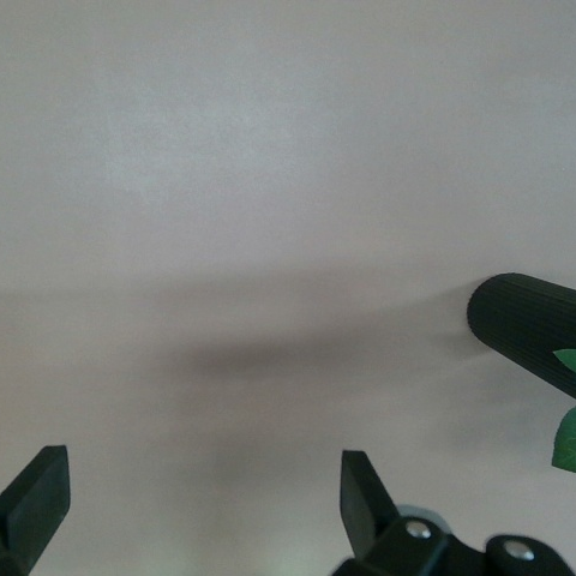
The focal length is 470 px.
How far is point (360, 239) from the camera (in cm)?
53.9
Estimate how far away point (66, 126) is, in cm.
51.0
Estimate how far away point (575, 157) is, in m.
0.52
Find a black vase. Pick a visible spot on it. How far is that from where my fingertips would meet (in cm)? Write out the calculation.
Where the fingertips would meet: pixel (208, 458), depth ≈ 16.4 cm
Black vase: pixel (526, 317), depth ≈ 44.8 cm
Ahead = object depth - fingertip depth = 44.8 - 16.4 = 28.4 cm
Right of the fingertips ≈ 29.0 cm
Down from the fingertips ≈ -3.3 cm
Total distance = sqrt(ahead^2 + right^2 + down^2) = sqrt(28.4^2 + 29.0^2 + (-3.3)^2) = 40.7 cm
